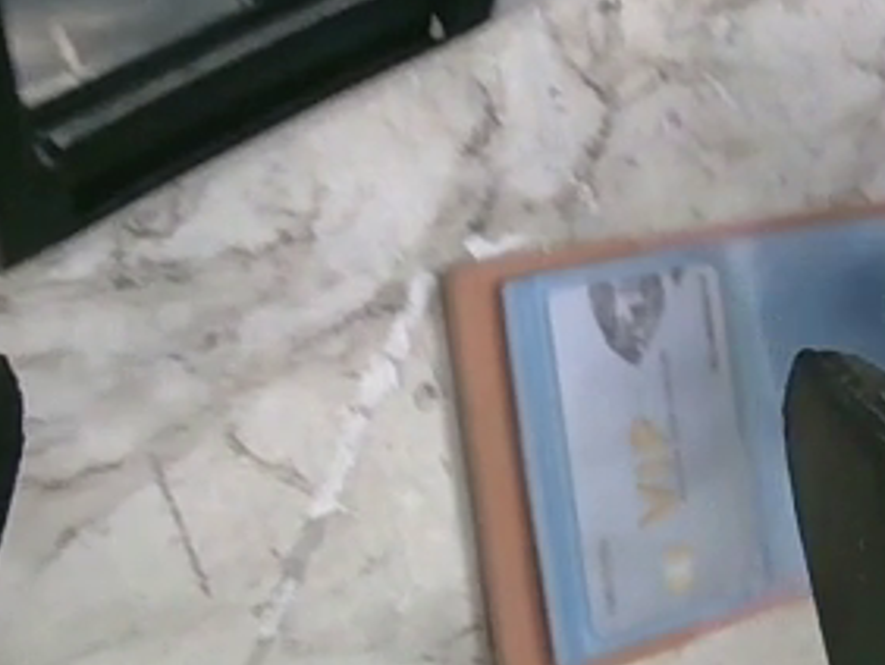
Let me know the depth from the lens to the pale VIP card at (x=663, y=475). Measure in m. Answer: Roughly 0.343 m from the viewpoint.
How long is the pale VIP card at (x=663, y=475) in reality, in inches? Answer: Approximately 3.4 in.
